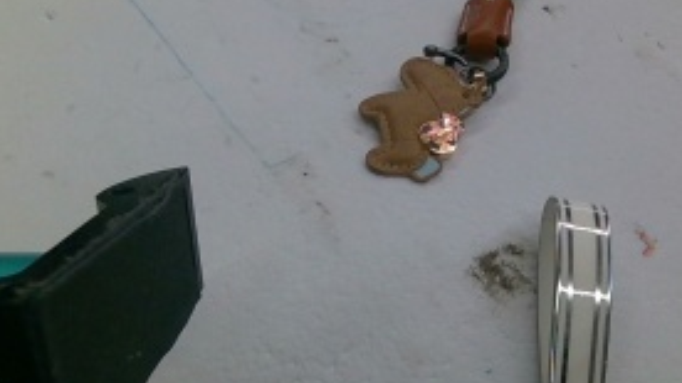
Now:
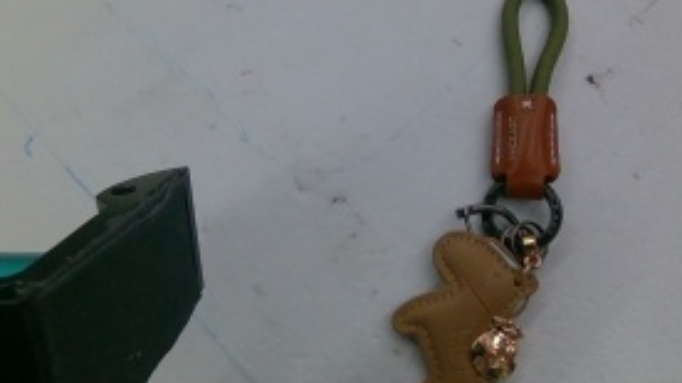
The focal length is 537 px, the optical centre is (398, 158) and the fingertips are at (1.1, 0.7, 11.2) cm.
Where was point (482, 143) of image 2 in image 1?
[453, 26]
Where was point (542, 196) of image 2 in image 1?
[495, 55]
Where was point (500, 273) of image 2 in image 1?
[452, 86]
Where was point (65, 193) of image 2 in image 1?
[119, 5]
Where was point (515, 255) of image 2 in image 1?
[466, 81]
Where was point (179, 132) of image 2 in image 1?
out of view
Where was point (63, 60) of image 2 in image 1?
out of view
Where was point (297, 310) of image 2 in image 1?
[283, 95]
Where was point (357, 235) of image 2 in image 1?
[341, 62]
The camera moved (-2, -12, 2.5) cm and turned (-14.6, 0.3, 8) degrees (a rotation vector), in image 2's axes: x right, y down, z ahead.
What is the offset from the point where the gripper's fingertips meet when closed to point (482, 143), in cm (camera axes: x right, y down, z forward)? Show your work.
Same point in image 1: (453, 26)
Lens distortion: small
Without the rotation = (453, 26) rotated by (14.6, -0.3, -8) degrees = (425, -139)
Disparity in y = -139 - 143 = -282 px
Pixels from centre = -139 - 158 = -297 px
Depth = (focal length * move down - pixels from centre * move ahead) / disparity = (537 * (-12) - (-297) * 2.5) / (-282) = (-6444 - (-742.5)) / (-282) = -5701.5 / (-282) = 20.2 cm
Right of the camera = (x - centre x) * depth / focal length = (482 - 398) * 20.2 / 537 = 3.2 cm
Down from the camera = (y - centre y) * depth / focal length = (143 - 158) * 20.2 / 537 = -0.6 cm
From the fingertips = (right, down, depth) - fingertips = (3.2, -0.6, 20.2) - (1.1, 0.7, 11.2) = (2.1, -1.3, 9.0) cm
Between the fingers? no
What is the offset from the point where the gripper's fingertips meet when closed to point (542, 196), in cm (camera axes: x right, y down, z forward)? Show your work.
Same point in image 1: (495, 55)
Lens distortion: small
Without the rotation = (495, 55) rotated by (14.6, -0.3, -8) degrees = (474, -111)
Disparity in y = -111 - 196 = -307 px
Pixels from centre = -111 - 158 = -269 px
Depth = (focal length * move down - pixels from centre * move ahead) / disparity = (537 * (-12) - (-269) * 2.5) / (-307) = (-6444 - (-672.5)) / (-307) = -5771.5 / (-307) = 18.8 cm
Right of the camera = (x - centre x) * depth / focal length = (542 - 398) * 18.8 / 537 = 5.0 cm
Down from the camera = (y - centre y) * depth / focal length = (196 - 158) * 18.8 / 537 = 1.3 cm
From the fingertips = (right, down, depth) - fingertips = (5.0, 1.3, 18.8) - (1.1, 0.7, 11.2) = (3.9, 0.6, 7.6) cm
Between the fingers? no
